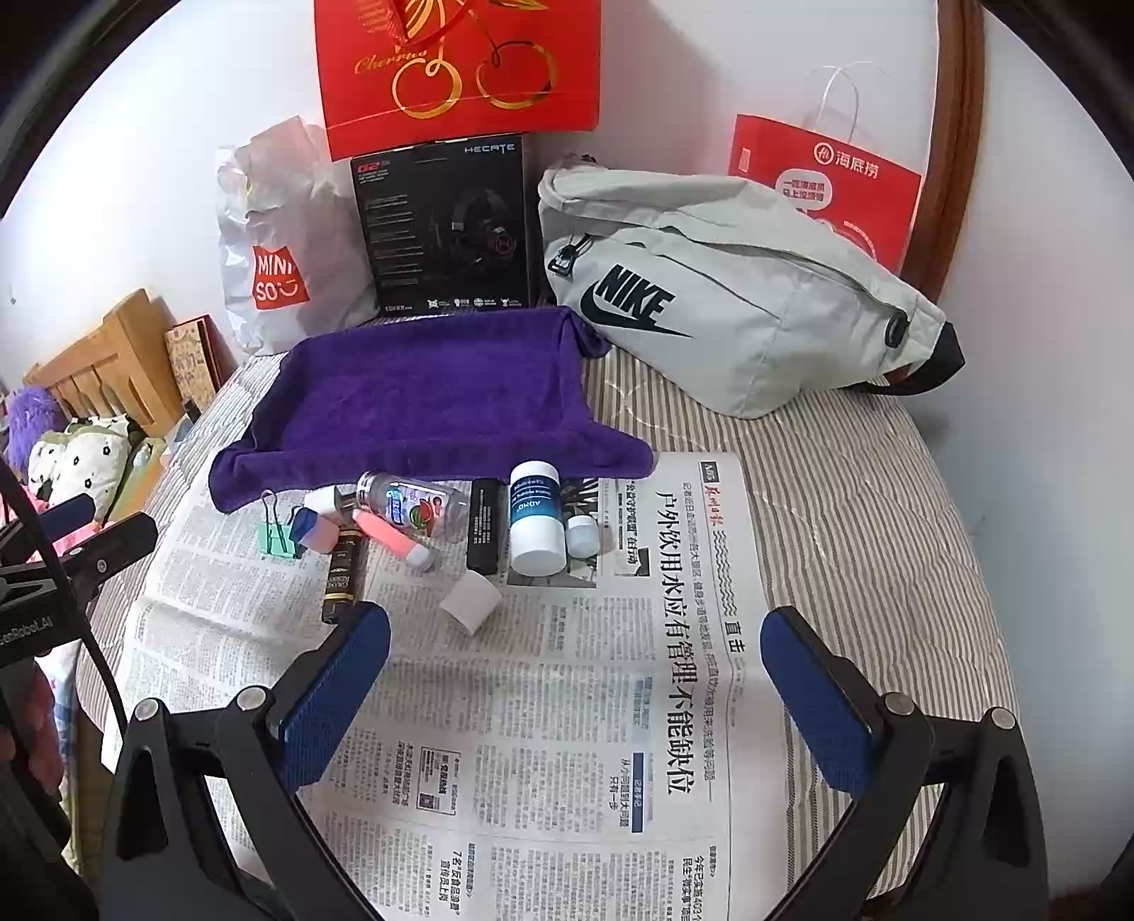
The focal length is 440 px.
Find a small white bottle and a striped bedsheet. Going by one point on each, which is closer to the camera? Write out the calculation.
Small white bottle: at (582, 534), depth ≈ 29.0 cm
Striped bedsheet: at (885, 511), depth ≈ 32.3 cm
Depths: 29.0 < 32.3
Answer: small white bottle
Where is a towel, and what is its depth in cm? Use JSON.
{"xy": [432, 396], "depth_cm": 40.9}
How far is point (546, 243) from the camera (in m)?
0.47
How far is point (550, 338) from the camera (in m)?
0.45
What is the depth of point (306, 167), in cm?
33.5
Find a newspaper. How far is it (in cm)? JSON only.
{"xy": [567, 743], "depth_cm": 21.3}
